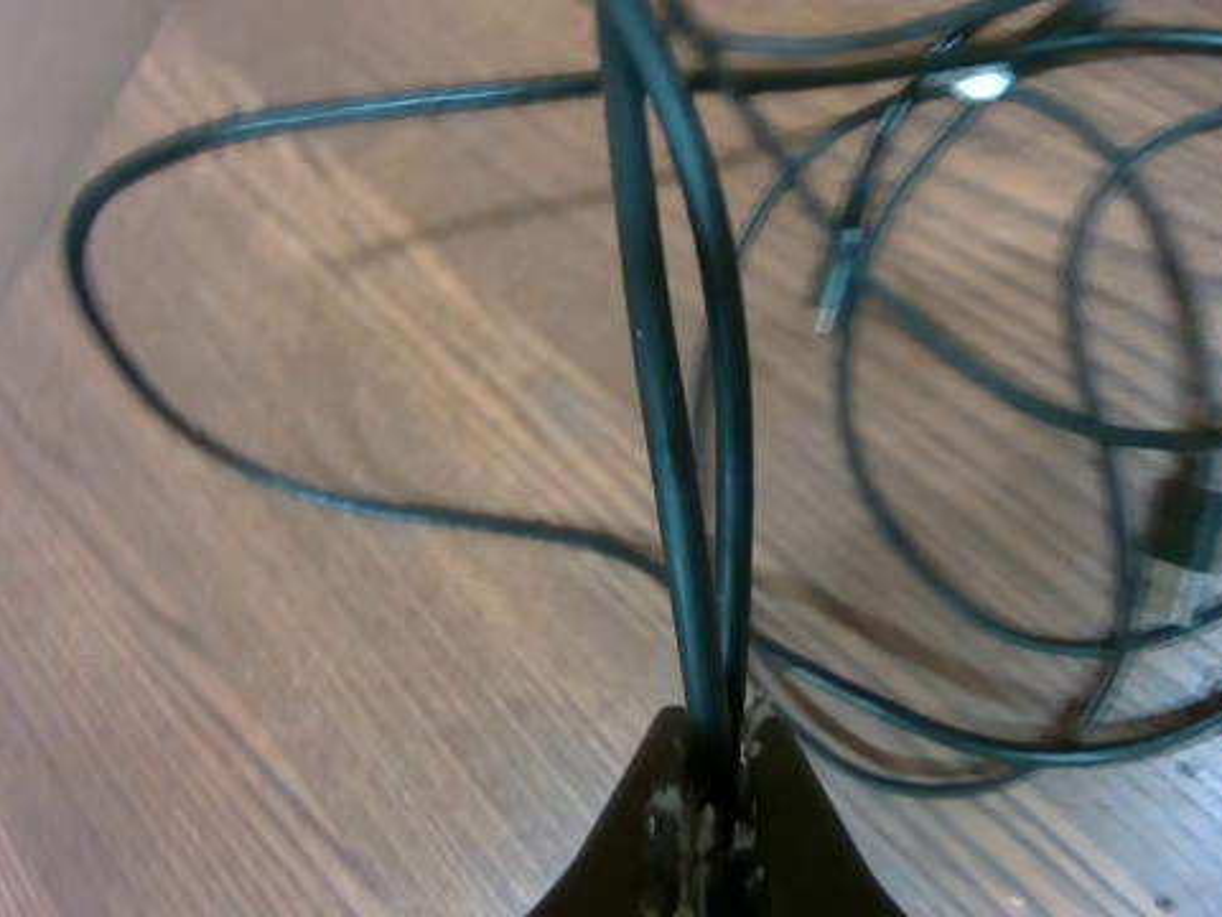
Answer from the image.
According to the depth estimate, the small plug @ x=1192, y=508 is 18.3 centimeters from the camera.
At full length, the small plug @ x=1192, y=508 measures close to 3.4 centimeters.
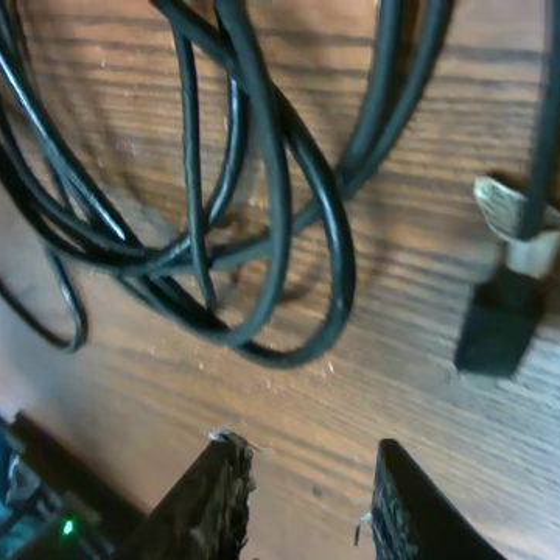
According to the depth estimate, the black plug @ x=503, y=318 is 9.1 centimeters from the camera.
